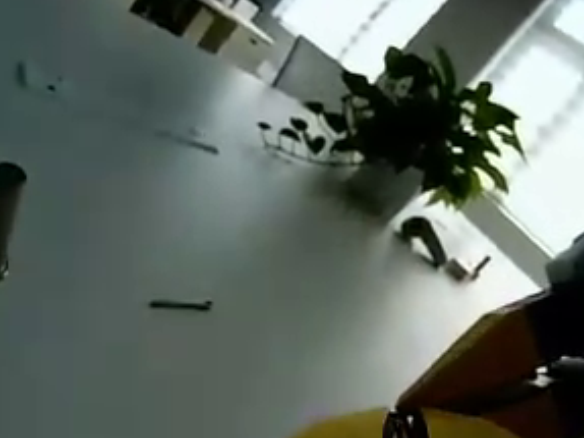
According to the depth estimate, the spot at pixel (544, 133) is 87.1 in from the camera.
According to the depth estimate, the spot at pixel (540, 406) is 4.1 in from the camera.
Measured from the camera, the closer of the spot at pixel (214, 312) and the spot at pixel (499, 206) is the spot at pixel (214, 312).
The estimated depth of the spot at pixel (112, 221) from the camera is 13.0 in.
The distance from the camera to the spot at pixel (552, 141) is 85.5 in.
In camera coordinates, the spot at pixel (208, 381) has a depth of 10.3 in.
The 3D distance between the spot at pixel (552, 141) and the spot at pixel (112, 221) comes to 99.1 in.
